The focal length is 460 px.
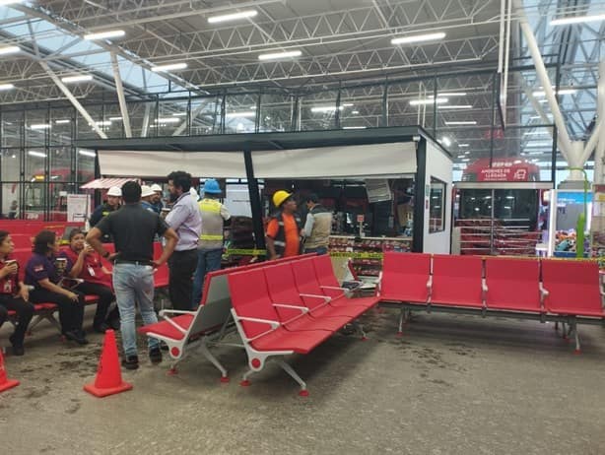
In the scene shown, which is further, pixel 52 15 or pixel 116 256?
pixel 52 15

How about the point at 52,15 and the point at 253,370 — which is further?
the point at 52,15

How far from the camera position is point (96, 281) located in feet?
19.9

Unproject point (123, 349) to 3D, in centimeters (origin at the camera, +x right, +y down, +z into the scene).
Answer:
(-189, 129, 491)

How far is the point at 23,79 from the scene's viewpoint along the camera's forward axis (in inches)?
827

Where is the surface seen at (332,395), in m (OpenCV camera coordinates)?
(0.26, 1.44, 3.99)

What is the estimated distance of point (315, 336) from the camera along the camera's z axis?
4.23 metres

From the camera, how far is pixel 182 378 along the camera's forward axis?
170 inches

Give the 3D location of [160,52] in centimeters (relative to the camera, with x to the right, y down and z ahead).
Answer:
(-599, -735, 1953)

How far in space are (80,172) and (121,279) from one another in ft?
69.8

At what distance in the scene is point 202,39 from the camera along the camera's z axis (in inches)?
728

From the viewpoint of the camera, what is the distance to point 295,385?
4211 millimetres

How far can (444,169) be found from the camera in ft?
33.2

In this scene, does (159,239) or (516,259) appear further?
(159,239)

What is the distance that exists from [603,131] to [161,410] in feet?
46.9

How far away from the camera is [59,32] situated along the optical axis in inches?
670

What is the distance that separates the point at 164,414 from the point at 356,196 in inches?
341

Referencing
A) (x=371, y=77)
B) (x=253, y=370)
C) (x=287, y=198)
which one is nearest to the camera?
(x=253, y=370)

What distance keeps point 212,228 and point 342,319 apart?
7.65 feet

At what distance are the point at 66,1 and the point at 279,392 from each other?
602 inches

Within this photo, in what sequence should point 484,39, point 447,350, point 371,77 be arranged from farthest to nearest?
1. point 371,77
2. point 484,39
3. point 447,350

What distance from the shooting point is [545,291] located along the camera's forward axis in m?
5.88

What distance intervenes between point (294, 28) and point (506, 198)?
9.26 m
